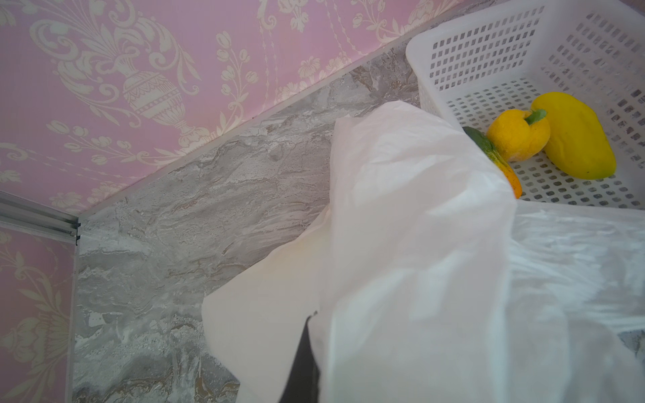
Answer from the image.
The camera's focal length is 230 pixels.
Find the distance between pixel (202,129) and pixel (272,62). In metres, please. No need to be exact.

approximately 0.19 metres

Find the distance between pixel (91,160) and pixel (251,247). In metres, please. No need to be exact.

approximately 0.35 metres

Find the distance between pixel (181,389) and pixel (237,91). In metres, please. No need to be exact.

approximately 0.46 metres

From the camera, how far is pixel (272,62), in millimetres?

approximately 434 millimetres

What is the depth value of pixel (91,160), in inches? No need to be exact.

approximately 17 inches

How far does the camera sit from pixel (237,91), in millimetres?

approximately 446 millimetres

